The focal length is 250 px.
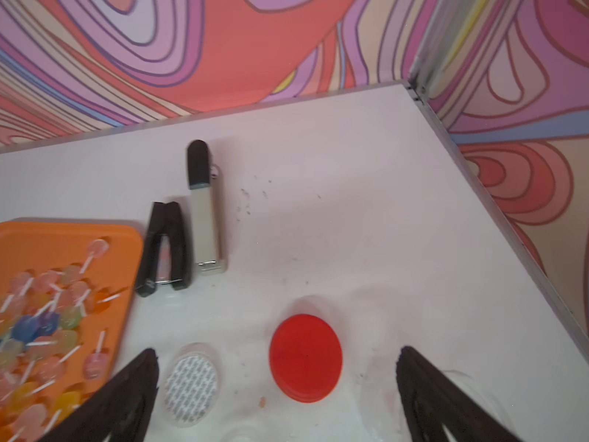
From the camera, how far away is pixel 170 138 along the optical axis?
384 millimetres

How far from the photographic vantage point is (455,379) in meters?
0.25

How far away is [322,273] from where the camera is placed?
290mm

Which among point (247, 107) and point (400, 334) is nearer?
point (400, 334)

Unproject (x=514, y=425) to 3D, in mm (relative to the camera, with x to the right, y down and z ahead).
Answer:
(195, 169, 233)

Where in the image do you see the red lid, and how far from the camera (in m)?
(305, 357), 0.224 m

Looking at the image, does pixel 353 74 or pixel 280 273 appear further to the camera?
pixel 353 74

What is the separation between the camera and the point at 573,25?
27.7 centimetres

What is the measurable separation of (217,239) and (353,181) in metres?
0.20

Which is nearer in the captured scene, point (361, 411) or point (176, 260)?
point (361, 411)

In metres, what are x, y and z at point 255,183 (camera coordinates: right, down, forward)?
(-0.056, -0.049, 0.347)

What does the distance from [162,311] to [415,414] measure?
0.26m

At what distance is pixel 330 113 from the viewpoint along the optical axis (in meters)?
0.41

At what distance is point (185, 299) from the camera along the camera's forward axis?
272mm

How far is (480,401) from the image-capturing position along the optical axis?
23.9 centimetres

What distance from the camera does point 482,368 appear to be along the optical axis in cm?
25.2

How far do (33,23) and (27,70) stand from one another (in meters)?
0.07

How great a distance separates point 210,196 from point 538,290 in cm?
37.8
